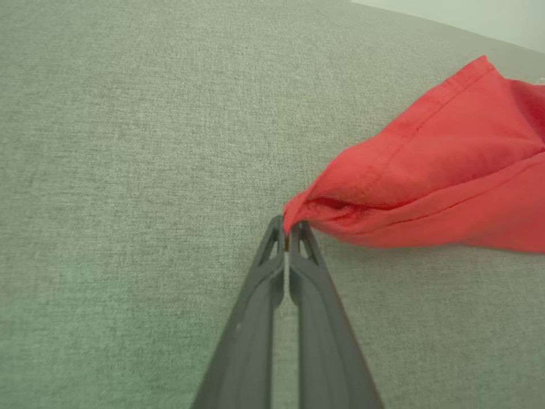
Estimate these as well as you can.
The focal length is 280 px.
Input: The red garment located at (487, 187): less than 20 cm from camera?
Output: Yes
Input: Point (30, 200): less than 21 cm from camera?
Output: Yes
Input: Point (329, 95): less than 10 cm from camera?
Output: No
